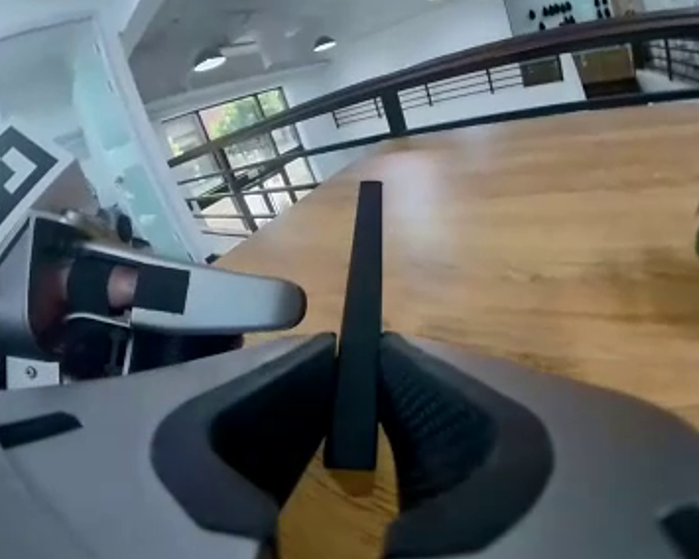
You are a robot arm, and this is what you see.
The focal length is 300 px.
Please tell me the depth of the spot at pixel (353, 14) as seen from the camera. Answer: 434.0 centimeters.
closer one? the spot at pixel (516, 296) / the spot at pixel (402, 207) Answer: The spot at pixel (516, 296).
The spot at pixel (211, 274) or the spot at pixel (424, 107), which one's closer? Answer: The spot at pixel (211, 274).
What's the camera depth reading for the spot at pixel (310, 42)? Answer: 471.6 centimeters.
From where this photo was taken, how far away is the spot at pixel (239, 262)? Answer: 50.6 centimeters.
